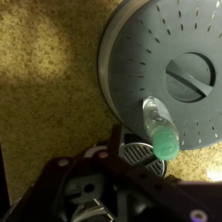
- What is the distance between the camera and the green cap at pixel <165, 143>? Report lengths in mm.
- 189mm.
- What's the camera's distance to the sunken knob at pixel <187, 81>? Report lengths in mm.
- 280mm or so.
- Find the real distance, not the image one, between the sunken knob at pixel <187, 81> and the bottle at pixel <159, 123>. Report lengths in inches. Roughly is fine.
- Somewhere around 4in.
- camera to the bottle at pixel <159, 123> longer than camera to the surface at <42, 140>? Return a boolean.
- false
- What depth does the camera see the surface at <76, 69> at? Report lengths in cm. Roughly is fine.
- Depth: 37cm.
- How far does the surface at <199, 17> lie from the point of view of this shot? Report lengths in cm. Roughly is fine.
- 26cm or so.
